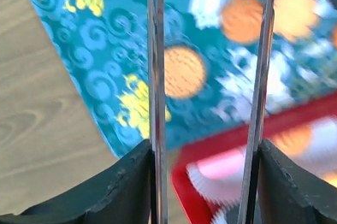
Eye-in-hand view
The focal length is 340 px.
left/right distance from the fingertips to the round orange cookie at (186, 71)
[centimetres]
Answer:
Left by 1.9cm
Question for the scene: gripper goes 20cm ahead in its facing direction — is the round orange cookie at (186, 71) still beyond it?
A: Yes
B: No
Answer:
B
